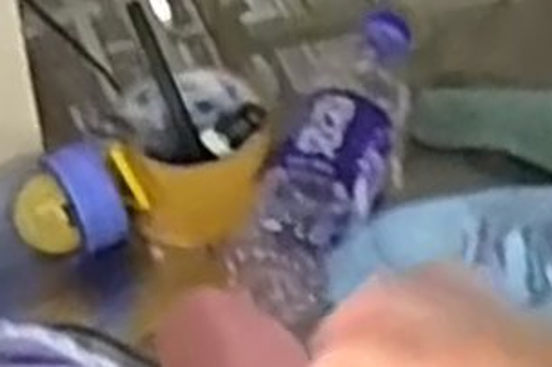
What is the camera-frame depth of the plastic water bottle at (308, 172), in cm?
79.8
